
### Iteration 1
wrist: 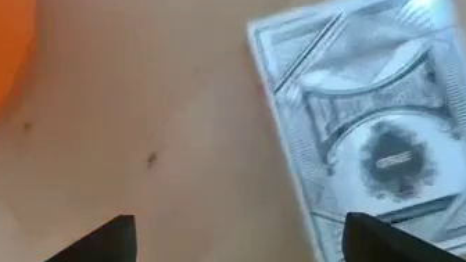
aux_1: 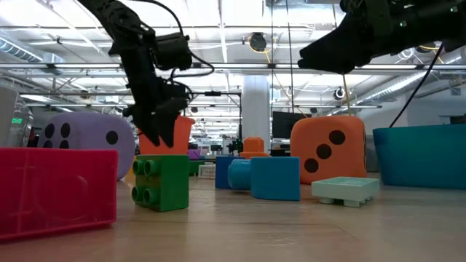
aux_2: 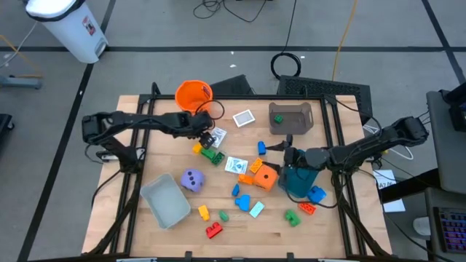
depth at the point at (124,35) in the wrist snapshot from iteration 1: 172 mm

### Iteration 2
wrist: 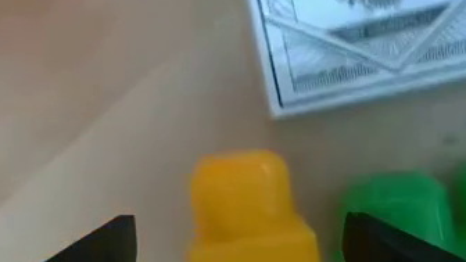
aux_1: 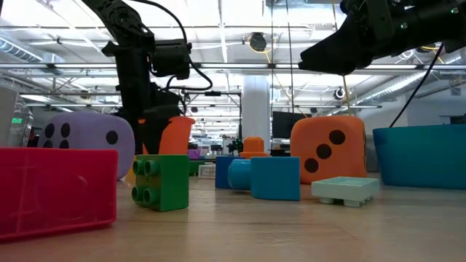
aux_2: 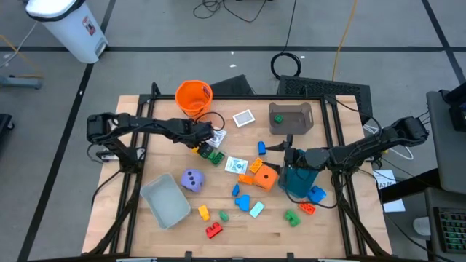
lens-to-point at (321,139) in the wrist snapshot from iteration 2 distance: 135 mm
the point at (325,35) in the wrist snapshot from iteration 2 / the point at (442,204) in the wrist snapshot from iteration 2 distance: 50 mm
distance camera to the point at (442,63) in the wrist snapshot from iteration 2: 115 mm
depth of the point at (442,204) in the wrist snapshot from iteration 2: 113 mm
